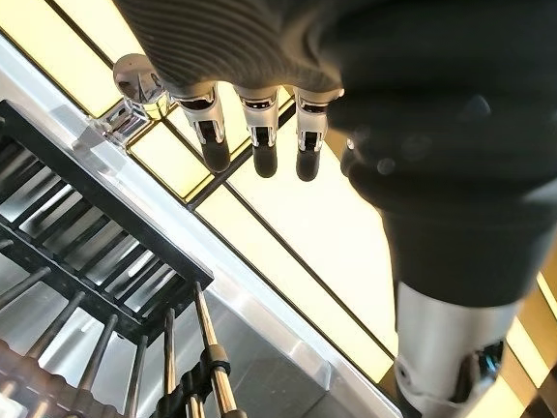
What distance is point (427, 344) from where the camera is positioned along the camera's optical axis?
73 mm

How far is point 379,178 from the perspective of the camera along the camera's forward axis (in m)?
0.062

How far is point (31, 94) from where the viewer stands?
0.309m

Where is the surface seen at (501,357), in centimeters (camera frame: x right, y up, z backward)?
(5.4, -3.6, -7.1)

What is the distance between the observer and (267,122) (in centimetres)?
16.0

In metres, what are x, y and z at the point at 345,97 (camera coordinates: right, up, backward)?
(0.013, 0.022, -0.062)

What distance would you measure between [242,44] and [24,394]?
0.597ft

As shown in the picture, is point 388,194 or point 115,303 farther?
point 115,303

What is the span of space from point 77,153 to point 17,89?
0.080 metres

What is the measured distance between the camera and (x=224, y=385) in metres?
0.138

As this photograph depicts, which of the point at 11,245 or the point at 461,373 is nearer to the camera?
the point at 461,373

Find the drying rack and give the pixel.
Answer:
[74, 260]

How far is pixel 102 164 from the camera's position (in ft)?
1.067

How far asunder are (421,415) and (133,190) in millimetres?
331

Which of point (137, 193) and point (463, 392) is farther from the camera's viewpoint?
point (137, 193)

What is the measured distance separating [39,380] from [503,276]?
0.206 metres

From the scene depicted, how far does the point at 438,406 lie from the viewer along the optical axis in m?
0.079

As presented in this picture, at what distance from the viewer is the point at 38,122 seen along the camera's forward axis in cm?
27.5
